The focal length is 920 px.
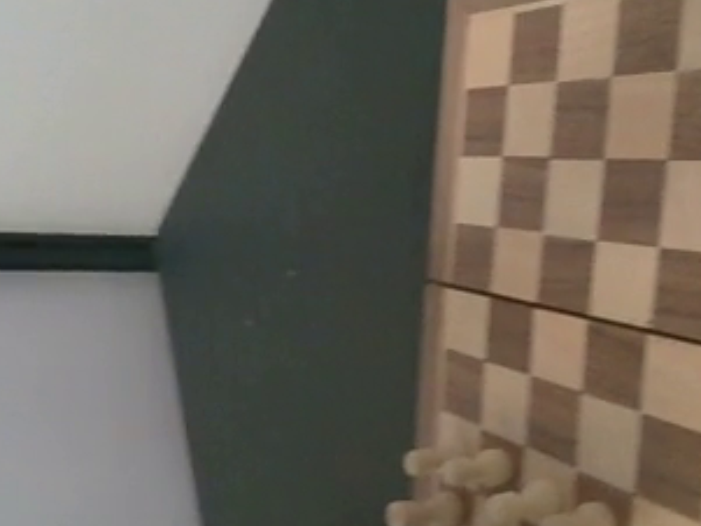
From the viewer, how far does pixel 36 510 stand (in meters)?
0.814

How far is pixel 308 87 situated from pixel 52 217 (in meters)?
0.410

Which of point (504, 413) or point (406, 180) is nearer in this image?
point (504, 413)

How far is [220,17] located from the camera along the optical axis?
0.725 meters

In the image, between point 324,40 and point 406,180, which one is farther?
point 324,40

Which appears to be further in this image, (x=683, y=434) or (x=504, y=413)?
(x=504, y=413)

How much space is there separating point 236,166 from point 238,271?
0.083 metres

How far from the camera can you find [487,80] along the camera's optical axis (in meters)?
0.390

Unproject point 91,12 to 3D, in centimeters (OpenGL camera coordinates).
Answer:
(-19.1, 18.6, -69.2)

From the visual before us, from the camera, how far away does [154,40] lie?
2.398ft

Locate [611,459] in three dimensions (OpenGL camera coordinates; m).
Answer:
(0.094, -0.071, -0.320)

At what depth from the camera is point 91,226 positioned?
94.8 centimetres

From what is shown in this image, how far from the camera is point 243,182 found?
28.03 inches

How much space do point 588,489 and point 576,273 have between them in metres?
0.081

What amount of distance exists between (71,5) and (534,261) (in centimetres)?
46.3

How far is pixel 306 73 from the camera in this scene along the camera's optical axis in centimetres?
61.4

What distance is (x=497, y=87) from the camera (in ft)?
1.261

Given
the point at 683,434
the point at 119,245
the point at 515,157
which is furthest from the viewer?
the point at 119,245

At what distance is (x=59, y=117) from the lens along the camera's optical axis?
78.9 centimetres

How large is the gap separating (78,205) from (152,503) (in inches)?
11.70

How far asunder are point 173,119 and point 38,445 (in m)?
0.322

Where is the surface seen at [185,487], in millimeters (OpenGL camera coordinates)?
(-158, -216, -878)

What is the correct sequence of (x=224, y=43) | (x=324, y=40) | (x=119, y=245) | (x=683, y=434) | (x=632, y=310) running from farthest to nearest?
(x=119, y=245)
(x=224, y=43)
(x=324, y=40)
(x=632, y=310)
(x=683, y=434)
